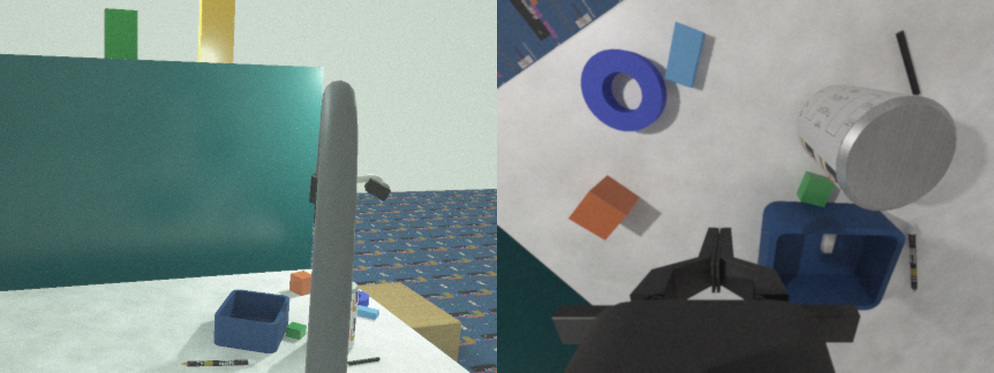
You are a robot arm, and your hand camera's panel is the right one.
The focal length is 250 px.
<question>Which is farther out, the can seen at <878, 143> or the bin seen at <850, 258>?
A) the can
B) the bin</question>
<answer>B</answer>
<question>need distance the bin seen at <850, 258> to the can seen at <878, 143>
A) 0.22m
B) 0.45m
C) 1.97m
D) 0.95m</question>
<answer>A</answer>
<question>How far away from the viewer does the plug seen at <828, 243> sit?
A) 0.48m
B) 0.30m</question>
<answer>B</answer>
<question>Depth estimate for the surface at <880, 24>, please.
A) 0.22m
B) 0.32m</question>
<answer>A</answer>
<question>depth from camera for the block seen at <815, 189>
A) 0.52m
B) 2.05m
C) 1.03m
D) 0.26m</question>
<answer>D</answer>
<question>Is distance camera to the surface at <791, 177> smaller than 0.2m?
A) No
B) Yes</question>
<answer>A</answer>
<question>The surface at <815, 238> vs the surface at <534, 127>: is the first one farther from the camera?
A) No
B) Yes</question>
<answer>B</answer>
